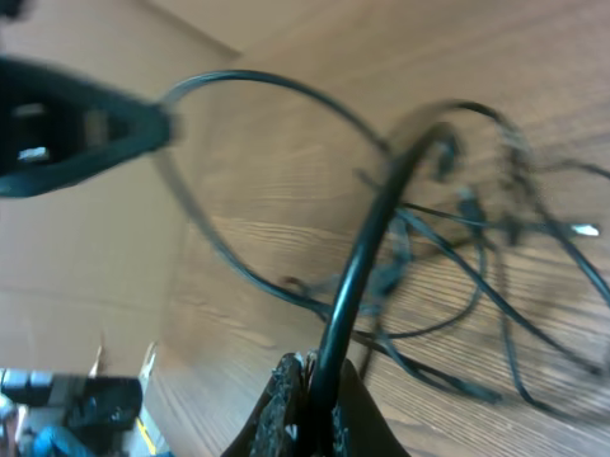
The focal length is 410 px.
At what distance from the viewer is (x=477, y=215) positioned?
0.353 meters

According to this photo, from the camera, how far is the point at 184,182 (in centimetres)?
95.2

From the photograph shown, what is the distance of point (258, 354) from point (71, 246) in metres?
0.485

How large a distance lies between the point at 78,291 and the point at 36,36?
482 mm

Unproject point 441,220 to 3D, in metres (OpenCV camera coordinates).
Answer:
(0.130, -0.008, 0.385)

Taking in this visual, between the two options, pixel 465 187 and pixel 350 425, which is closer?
pixel 350 425

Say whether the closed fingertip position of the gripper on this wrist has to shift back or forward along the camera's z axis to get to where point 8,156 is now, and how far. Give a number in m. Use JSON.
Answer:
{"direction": "forward", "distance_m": 0.103}

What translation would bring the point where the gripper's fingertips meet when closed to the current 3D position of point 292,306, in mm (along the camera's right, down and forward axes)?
(-20, 68, 450)

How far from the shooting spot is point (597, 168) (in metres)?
0.282

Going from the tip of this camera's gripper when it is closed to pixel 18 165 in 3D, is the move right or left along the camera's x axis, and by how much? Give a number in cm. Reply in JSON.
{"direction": "left", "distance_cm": 14.0}

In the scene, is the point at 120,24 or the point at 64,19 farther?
the point at 120,24

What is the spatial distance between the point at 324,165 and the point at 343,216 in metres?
0.095

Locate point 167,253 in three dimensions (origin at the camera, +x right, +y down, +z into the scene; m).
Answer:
(-0.306, 0.055, 0.939)

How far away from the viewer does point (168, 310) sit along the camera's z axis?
0.922 metres

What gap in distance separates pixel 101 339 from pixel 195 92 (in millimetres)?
575

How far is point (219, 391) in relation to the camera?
656 millimetres

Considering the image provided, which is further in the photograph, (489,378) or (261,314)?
(261,314)

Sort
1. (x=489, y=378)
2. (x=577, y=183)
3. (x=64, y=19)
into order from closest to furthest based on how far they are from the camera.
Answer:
(x=577, y=183)
(x=489, y=378)
(x=64, y=19)

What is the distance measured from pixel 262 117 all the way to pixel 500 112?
1.595ft

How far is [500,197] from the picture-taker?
0.340 m

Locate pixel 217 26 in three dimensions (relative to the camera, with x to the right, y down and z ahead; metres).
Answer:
(-0.177, -0.414, 0.848)

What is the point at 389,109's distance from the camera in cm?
48.1

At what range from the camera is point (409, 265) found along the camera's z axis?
402 mm

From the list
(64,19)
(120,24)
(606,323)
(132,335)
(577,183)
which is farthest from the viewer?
(132,335)

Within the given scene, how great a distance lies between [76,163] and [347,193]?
342 millimetres

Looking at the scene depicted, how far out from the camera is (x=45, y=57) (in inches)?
30.67

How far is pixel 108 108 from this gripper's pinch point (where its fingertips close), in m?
0.177
